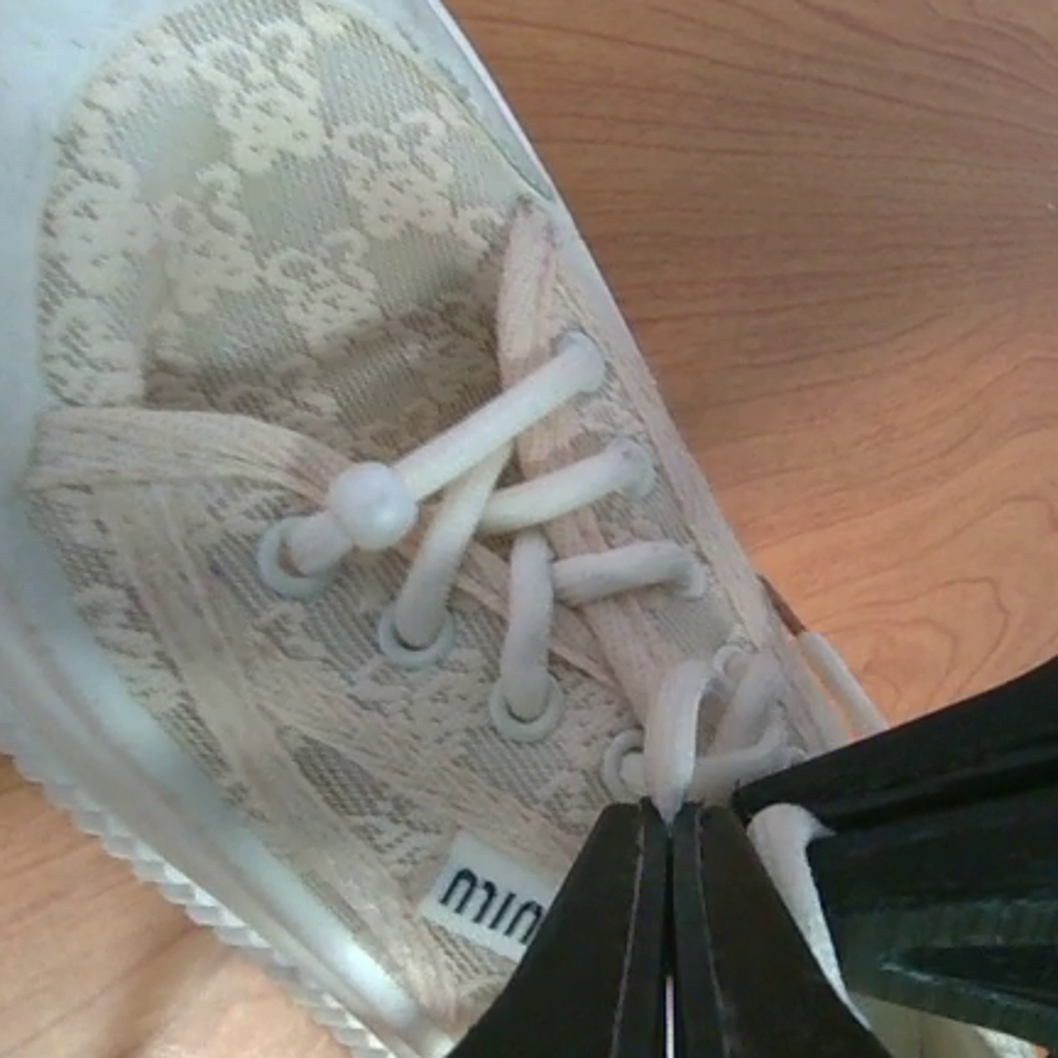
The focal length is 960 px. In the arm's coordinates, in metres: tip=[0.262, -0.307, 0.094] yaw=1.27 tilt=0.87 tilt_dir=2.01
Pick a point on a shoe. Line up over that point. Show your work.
Shoe: at (233, 393)
Where the gripper would land: (538, 827)
Offset right in the image ≈ -0.030 m
Offset up in the image ≈ 0.052 m
Image right, in the arm's axes = (cos(yaw), sin(yaw)) = (cos(1.27), sin(1.27)) = (0.296, 0.955)
Image up, in the arm's axes = (-sin(yaw), cos(yaw)) = (-0.955, 0.296)
Move = offset right × image right + offset up × image up = -0.030 × (0.296, 0.955) + 0.052 × (-0.955, 0.296) = (-0.059, -0.013) m
New position = tip + move = (0.262, -0.307) + (-0.059, -0.013) = (0.203, -0.320) m
Distance to move = √((-0.059)² + (-0.013)²) = 0.060 m
Lined up already (within 0.02 m)? 0.060 ≥ 0.02, so no
